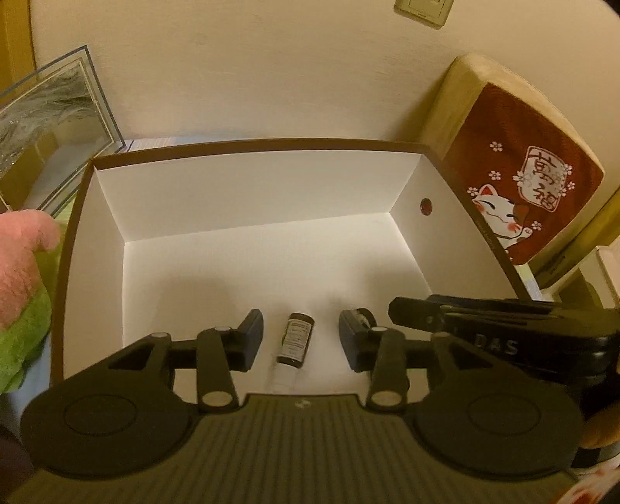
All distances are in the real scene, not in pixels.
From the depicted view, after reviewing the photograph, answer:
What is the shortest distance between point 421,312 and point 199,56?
38.9 cm

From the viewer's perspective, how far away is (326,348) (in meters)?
0.257

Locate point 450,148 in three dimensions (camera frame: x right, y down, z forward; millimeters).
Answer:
(175, -116, 298)

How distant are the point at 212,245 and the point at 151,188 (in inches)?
3.66

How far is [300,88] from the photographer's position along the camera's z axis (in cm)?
37.7

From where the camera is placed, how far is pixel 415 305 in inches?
6.55

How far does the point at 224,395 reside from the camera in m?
0.062

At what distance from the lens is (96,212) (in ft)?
0.652

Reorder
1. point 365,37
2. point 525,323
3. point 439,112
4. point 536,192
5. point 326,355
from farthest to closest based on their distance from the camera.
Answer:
1. point 439,112
2. point 365,37
3. point 536,192
4. point 326,355
5. point 525,323

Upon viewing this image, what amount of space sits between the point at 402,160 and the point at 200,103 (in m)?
0.292

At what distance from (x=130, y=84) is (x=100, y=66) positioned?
5.9 centimetres

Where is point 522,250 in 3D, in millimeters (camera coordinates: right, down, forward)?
(341, 7, 354)

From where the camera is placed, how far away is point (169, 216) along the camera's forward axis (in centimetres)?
26.9

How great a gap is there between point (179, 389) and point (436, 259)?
0.969 feet

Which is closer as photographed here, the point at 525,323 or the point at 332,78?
the point at 525,323

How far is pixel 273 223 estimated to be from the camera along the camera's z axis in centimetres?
32.9

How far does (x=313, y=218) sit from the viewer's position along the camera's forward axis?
34.3 cm

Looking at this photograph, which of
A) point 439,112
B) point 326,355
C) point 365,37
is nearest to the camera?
point 326,355

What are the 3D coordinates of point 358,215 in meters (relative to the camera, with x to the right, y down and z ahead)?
(0.071, -0.039, 0.364)

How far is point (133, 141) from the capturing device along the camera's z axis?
14.78 inches

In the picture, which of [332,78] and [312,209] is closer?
[312,209]

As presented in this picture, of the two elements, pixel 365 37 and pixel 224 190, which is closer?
pixel 224 190

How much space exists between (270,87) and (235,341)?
1.231ft
